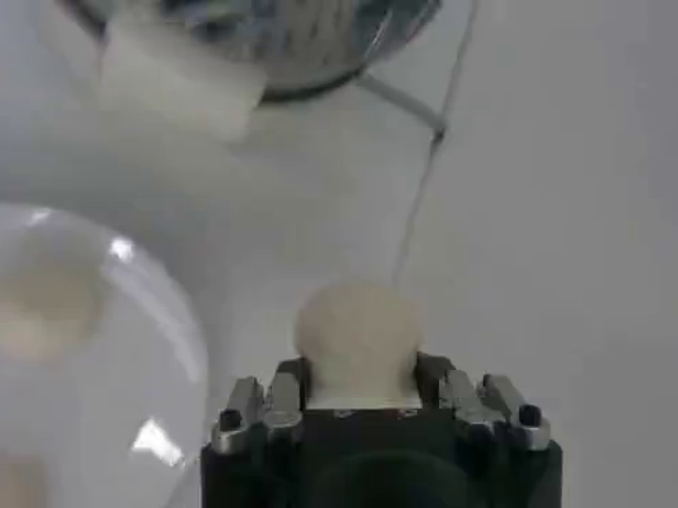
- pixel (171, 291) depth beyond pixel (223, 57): 15 centimetres
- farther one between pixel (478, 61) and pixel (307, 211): pixel (478, 61)
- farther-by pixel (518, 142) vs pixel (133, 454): 23 centimetres
